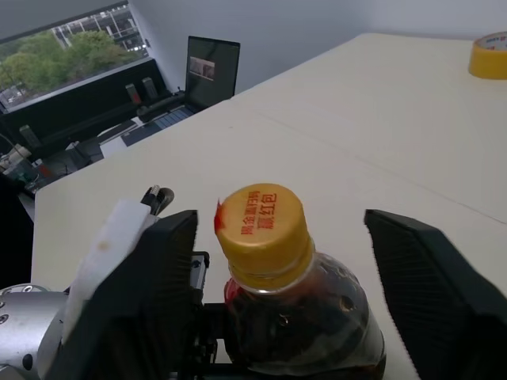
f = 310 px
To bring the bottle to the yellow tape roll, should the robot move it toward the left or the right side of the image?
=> right
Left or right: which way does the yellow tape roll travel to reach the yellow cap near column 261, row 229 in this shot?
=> left
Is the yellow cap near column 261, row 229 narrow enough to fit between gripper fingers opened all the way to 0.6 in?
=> no
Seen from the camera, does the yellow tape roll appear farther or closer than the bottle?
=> farther
